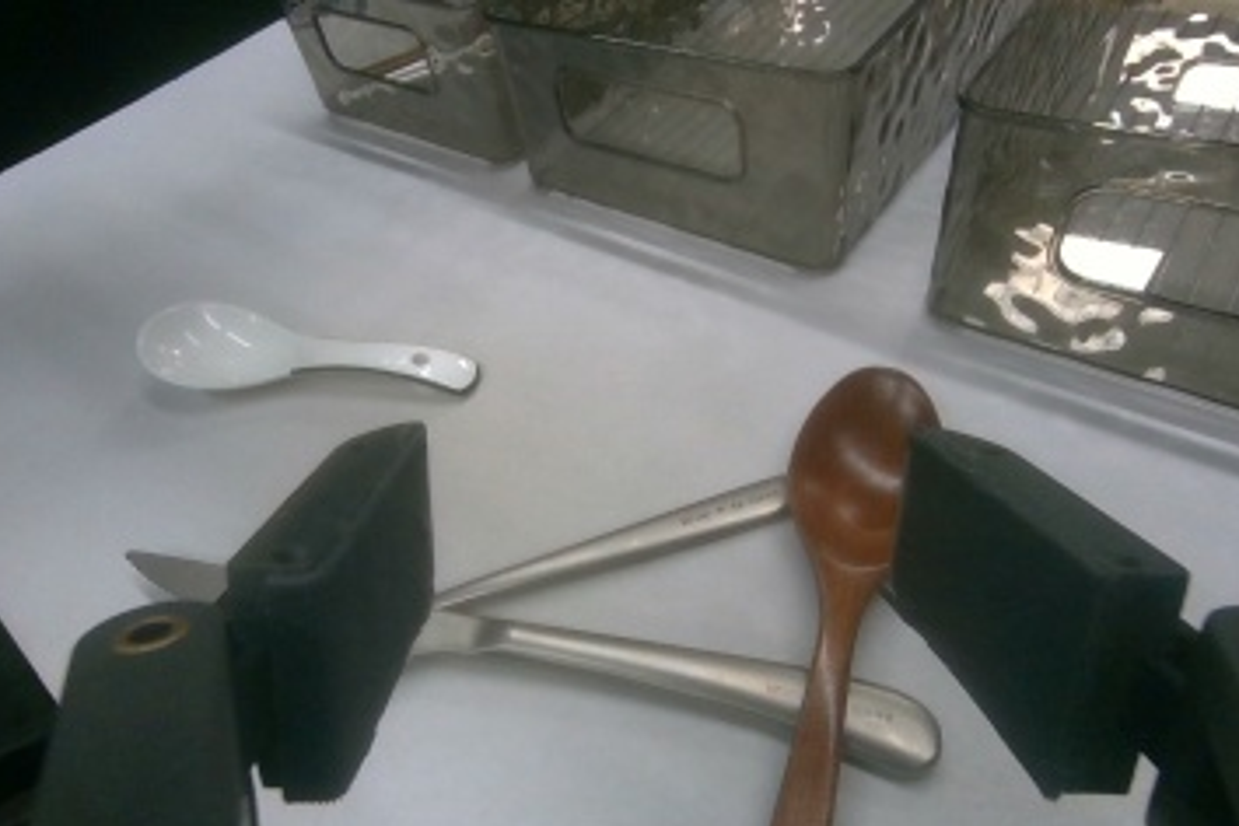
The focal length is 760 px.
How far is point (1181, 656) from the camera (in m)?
0.067
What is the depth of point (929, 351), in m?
0.248
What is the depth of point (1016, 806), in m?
0.163
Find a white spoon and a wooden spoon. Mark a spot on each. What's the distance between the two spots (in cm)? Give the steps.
White spoon: at (211, 344), depth ≈ 29.6 cm
Wooden spoon: at (848, 456), depth ≈ 20.7 cm
Offset in the image plane ≈ 22.2 cm
Depth offset = 29.6 - 20.7 = 8.9 cm
Straight-line distance = √(offset in the image plane² + depth offset²) = √(22.2² + 8.9²) = 23.9 cm
